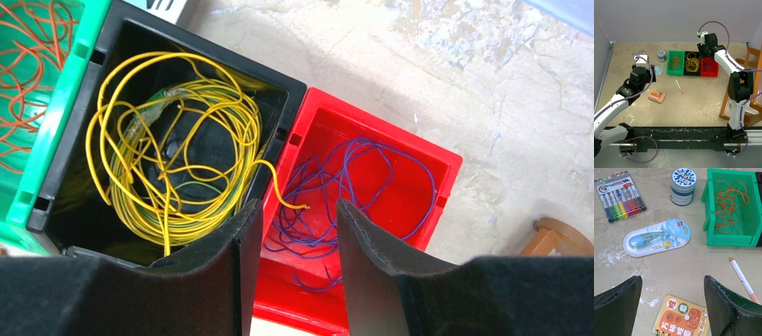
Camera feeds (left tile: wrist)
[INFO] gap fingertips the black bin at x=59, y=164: 140 mm
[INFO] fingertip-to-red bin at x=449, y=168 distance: 121 mm
